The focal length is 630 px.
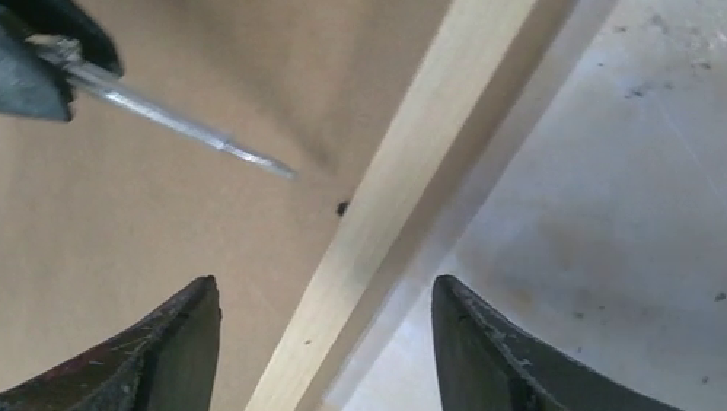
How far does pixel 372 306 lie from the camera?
0.172 m

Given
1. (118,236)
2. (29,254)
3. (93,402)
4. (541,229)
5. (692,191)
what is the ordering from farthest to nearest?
(29,254)
(118,236)
(541,229)
(692,191)
(93,402)

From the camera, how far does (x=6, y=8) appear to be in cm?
15.5

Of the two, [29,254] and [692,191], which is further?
[29,254]

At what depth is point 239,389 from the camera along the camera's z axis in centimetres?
22.2

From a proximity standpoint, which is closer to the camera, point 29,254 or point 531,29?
point 531,29

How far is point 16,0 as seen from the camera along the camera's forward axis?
6.07 inches

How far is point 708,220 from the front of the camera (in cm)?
11.8

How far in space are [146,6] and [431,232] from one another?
0.392 feet

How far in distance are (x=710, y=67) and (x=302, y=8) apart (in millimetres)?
93

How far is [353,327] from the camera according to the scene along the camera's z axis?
0.572ft

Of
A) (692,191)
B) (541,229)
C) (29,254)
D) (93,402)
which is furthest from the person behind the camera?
(29,254)

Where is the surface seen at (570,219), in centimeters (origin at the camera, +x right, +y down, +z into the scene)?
(4.4, 0.3, 13.5)

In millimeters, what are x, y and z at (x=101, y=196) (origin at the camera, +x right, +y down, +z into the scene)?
(-106, -4, 251)

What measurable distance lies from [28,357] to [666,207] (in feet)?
1.168

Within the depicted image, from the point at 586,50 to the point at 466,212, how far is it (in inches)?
1.81

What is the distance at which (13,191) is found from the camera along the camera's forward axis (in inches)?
12.17

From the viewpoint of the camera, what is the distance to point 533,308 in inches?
5.78

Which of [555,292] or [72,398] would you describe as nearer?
[72,398]

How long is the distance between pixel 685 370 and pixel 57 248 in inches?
10.47

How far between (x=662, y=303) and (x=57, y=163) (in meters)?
0.242

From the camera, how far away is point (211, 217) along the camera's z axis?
20.6 cm

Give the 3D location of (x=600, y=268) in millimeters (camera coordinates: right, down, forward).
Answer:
(50, 13, 134)
